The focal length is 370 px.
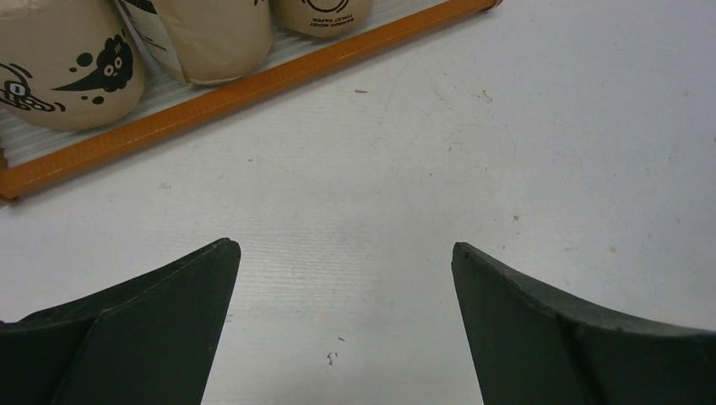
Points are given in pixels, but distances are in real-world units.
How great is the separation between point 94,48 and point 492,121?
328mm

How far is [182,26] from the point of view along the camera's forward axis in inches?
9.67

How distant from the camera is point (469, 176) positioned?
33.6cm

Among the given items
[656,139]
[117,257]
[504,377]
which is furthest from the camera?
[656,139]

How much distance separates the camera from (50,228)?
27.9cm

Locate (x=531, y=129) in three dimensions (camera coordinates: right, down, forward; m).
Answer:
(0.174, -0.077, 0.360)

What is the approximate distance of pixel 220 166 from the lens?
0.311 metres

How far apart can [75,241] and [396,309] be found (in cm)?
25.4

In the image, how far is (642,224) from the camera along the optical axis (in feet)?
1.120

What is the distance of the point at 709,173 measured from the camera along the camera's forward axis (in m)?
0.369

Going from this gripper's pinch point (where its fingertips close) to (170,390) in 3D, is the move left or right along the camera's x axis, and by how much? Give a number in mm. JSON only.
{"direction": "left", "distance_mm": 45}

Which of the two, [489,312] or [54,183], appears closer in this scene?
[489,312]

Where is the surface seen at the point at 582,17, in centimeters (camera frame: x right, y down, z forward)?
(26.2, -22.0, 41.7)

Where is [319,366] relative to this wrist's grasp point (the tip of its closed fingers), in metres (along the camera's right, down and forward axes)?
(-0.022, 0.102, 0.121)

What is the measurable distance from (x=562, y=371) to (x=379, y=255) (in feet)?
0.771

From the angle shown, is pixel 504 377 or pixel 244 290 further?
pixel 244 290

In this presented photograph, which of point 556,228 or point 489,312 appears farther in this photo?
point 556,228

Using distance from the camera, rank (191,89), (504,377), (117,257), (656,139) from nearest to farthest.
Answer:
(504,377)
(117,257)
(191,89)
(656,139)

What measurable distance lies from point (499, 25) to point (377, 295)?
322 millimetres

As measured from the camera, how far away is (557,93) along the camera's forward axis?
14.91 inches

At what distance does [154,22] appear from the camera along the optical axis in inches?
9.71

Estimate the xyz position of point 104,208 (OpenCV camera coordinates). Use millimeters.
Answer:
(-200, 1, 288)

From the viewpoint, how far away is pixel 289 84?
321mm

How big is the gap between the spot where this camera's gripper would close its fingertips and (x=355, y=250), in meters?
0.153

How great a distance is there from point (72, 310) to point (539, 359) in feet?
0.326

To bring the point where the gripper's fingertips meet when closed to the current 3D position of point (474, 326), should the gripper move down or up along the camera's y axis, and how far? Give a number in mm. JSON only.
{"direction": "down", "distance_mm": 23}
